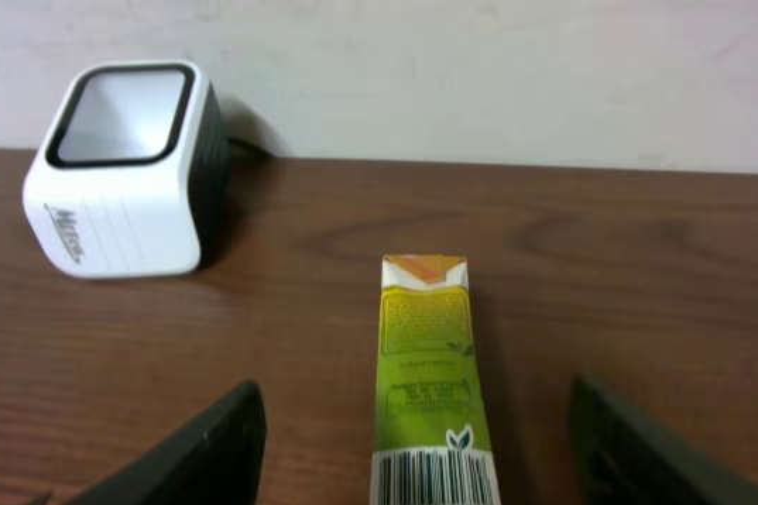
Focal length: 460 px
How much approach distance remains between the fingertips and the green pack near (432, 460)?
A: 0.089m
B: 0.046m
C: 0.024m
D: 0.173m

C

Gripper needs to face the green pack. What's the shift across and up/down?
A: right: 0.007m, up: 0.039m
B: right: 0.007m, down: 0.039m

B

